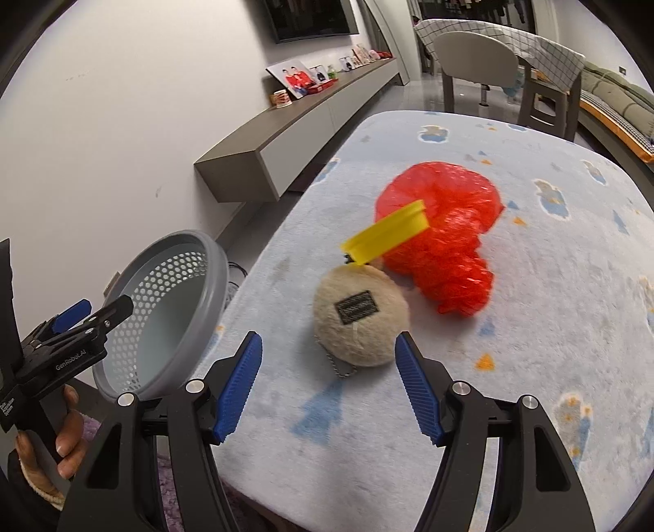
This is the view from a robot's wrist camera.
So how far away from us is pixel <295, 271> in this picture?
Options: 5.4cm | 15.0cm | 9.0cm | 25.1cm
25.1cm
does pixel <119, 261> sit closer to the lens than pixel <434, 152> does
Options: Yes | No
No
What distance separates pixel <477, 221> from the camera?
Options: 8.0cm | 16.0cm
16.0cm
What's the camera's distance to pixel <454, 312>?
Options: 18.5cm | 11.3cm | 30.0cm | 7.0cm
18.5cm
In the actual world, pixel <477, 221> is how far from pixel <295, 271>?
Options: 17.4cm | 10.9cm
17.4cm
